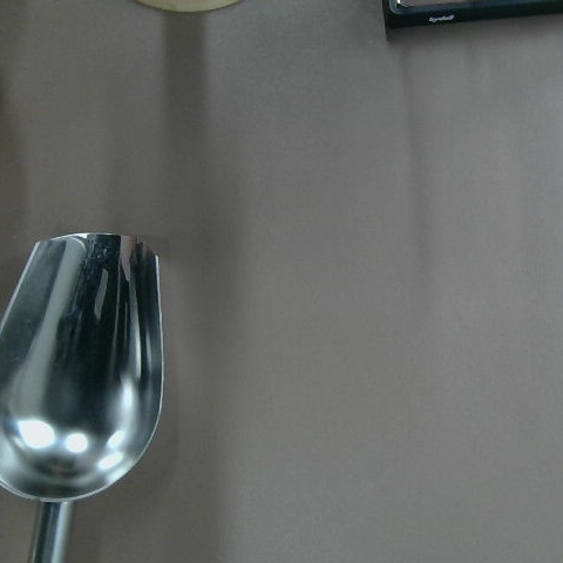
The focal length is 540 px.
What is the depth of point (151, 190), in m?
0.334
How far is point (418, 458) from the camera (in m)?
0.334
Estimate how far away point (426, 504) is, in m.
0.332
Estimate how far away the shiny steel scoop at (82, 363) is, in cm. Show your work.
Actual size ≈ 14.6 cm
Opposite edges: (29, 497), (132, 239)
Size in the image = √((132 − 29)² + (497 − 239)²) = 278 px
Depth = focal length × actual size / size in the image = 540 × 14.6 / 278 = 28.4 cm
